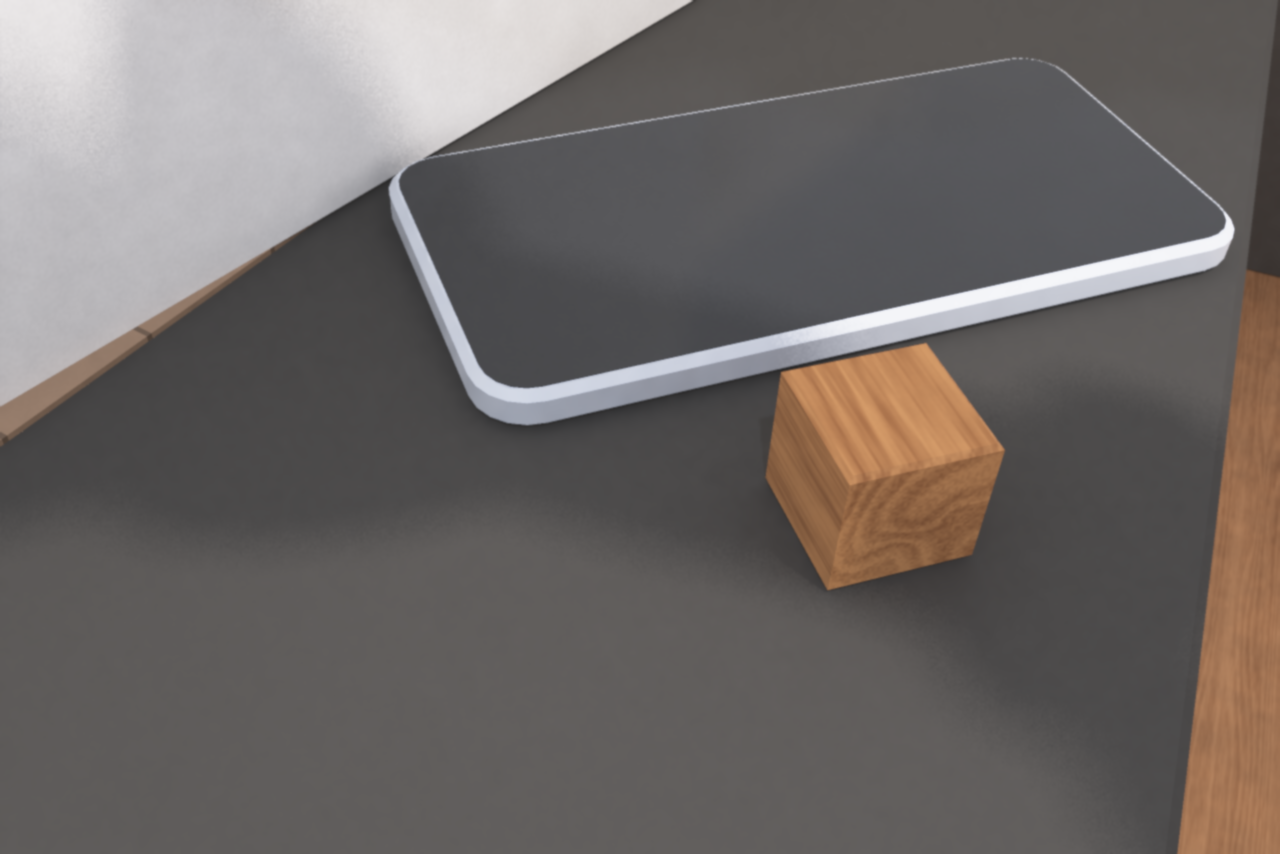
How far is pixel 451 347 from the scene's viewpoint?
24.4 cm

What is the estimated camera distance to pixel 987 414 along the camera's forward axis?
0.796 feet

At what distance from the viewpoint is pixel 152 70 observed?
226mm

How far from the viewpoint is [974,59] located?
334 millimetres

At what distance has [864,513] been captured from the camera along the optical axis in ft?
0.658

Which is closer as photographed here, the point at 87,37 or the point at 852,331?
the point at 87,37

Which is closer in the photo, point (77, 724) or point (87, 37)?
point (77, 724)

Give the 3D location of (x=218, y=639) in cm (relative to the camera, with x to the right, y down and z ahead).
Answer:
(-6.2, 3.1, 20.1)

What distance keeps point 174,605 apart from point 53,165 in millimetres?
74

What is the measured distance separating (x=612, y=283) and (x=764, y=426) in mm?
40

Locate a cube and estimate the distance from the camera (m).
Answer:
(880, 464), 0.197 m

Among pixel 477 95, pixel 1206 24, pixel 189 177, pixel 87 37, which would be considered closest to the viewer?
pixel 87 37

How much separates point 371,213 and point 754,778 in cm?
14.6

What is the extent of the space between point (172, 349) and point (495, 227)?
6.3cm

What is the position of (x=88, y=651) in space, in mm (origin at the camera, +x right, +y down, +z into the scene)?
(-79, 32, 198)

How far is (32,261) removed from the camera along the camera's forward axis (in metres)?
0.224

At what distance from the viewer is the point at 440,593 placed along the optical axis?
8.22 inches

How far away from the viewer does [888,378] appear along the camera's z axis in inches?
8.29
